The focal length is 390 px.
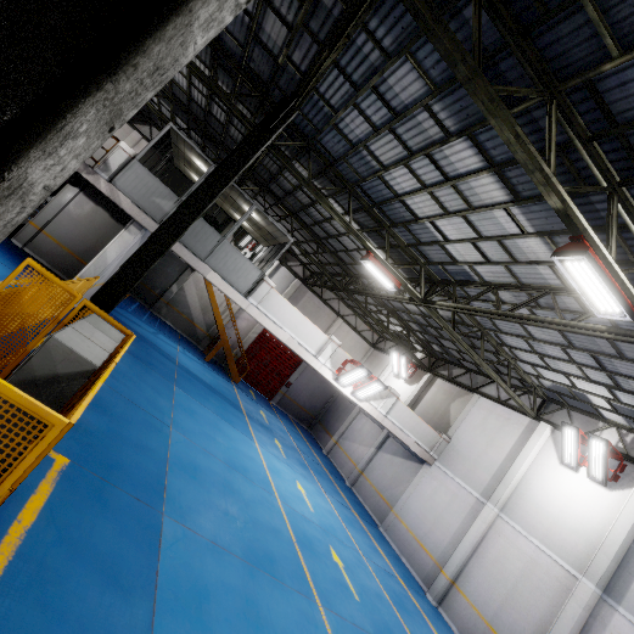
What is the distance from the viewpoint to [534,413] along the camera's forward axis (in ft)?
54.1

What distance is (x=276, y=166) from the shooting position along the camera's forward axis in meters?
15.8

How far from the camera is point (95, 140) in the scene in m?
1.23

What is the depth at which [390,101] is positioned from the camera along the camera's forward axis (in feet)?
26.7

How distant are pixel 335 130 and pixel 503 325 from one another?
8788 millimetres

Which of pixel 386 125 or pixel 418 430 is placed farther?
pixel 418 430

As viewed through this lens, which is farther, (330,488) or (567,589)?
(330,488)

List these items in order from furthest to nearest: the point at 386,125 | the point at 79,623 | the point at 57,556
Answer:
the point at 386,125 → the point at 57,556 → the point at 79,623

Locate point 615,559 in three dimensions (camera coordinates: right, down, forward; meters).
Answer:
(8.69, 7.01, 11.56)

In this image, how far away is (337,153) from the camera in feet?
37.9

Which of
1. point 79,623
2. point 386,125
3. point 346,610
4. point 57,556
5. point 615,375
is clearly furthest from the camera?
point 615,375

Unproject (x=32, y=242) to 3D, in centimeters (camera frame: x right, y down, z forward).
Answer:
(-1166, -309, 1609)

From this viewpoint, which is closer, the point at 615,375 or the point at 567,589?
the point at 615,375

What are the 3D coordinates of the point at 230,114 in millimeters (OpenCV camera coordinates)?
(-3313, -7817, 14669)

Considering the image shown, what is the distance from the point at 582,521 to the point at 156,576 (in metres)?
13.3

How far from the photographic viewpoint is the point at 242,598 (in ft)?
23.0

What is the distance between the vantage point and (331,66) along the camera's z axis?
8451 mm

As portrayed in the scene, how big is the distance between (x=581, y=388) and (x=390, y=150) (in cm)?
1086

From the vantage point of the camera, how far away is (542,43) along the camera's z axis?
5.13 metres

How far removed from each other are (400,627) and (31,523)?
992 cm

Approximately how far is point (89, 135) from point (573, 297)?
35.4ft

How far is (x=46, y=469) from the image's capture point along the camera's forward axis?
6.22 meters

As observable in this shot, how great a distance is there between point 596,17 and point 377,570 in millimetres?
15199
